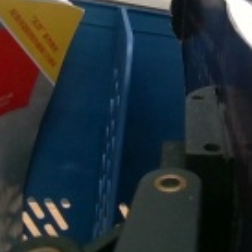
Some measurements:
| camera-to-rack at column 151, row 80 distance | 250 mm |
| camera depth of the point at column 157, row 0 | 1355 mm |
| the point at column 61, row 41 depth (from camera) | 211 mm |
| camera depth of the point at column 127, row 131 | 265 mm |
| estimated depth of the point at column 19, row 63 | 205 mm |
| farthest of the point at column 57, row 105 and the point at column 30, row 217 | the point at column 30, row 217 |
